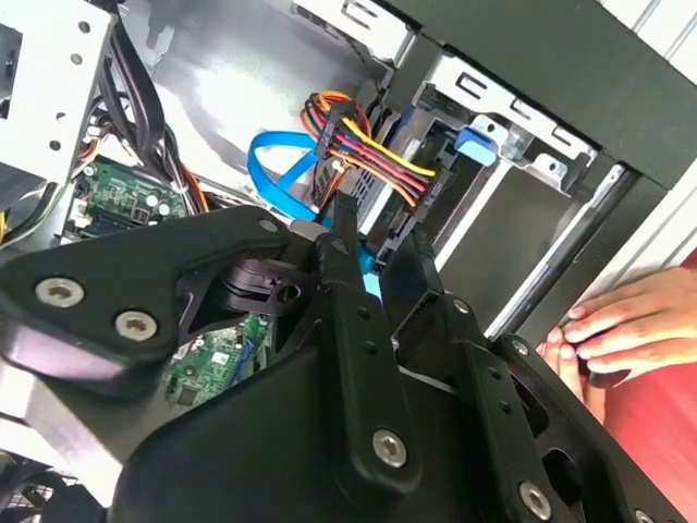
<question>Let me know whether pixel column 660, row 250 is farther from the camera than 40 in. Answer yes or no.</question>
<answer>No.</answer>
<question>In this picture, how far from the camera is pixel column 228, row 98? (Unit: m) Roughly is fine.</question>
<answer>0.30 m.</answer>
